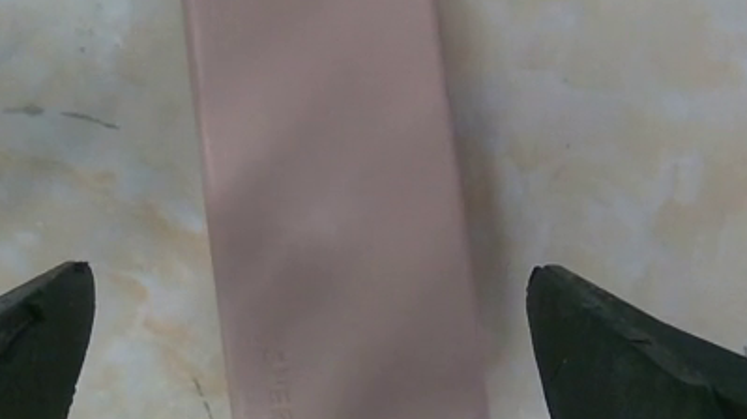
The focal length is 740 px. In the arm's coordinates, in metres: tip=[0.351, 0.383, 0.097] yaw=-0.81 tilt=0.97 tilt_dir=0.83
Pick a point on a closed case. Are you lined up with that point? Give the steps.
Closed case: pixel (326, 169)
Where the gripper would land if it went straight down: (329, 264)
Gap right in the picture ≈ -0.001 m
Gap up in the picture ≈ 0.025 m
Picture right, in the arm's axes = (cos(yaw), sin(yaw)) = (cos(-0.81), sin(-0.81)) = (0.689, -0.724)
Picture up, in the arm's axes = (-sin(yaw), cos(yaw)) = (0.724, 0.689)
Move = gap right · picture right + gap up · picture up = -0.001 · (0.689, -0.724) + 0.025 · (0.724, 0.689) = (0.017, 0.018) m
Goal = tip + move = (0.351, 0.383) + (0.017, 0.018) = (0.368, 0.401) m
Length of the move = √(0.017² + 0.018²) = 0.025 m
Lined up (within 0.02 m)? 0.025 ≥ 0.02, so no
